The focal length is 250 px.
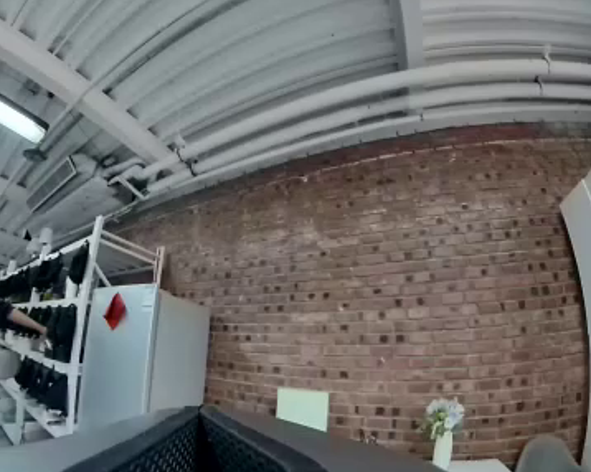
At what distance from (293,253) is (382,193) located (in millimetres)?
624

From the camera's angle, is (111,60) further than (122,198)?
No

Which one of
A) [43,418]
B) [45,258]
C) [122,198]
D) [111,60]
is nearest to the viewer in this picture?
[43,418]

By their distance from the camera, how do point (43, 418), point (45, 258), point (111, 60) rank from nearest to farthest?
1. point (43, 418)
2. point (111, 60)
3. point (45, 258)

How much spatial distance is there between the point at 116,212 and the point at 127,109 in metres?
0.969

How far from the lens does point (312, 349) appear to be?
1.270 m

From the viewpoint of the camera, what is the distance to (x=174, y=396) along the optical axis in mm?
960

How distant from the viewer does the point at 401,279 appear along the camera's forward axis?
4.305ft

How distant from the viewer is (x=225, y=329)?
1.424 m

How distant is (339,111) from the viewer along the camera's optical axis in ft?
4.940

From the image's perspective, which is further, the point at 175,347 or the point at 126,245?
the point at 126,245

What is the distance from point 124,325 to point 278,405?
0.852 meters

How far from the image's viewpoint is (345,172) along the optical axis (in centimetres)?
164.2

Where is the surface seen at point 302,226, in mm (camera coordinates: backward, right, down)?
(-1569, 46, -55)

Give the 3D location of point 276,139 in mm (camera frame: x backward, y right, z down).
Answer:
(-1561, -97, -598)

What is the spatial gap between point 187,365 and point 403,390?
1.103 m

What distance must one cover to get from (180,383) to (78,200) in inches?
78.37

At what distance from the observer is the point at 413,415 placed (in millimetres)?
1031

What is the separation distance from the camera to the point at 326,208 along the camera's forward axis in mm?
1579

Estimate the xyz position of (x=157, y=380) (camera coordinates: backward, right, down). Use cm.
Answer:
(-87.3, -58.6, 64.5)

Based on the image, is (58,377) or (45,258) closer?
(58,377)

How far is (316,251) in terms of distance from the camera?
1487mm

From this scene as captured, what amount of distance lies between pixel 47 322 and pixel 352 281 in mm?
1857
